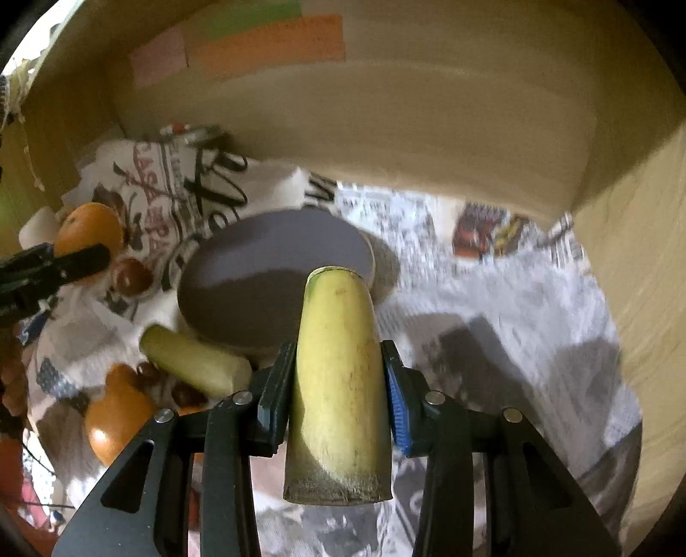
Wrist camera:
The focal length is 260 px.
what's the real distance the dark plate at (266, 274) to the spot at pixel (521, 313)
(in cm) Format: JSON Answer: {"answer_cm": 26.0}
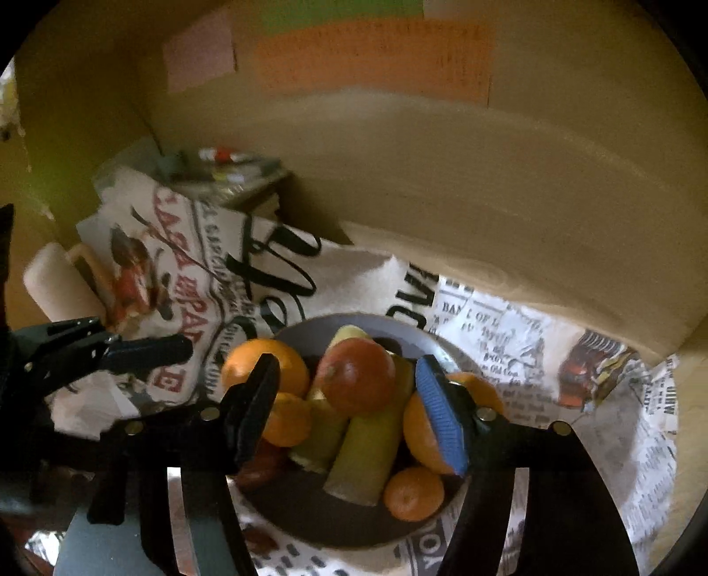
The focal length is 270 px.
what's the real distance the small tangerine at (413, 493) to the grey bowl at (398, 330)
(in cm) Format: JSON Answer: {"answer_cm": 13.9}
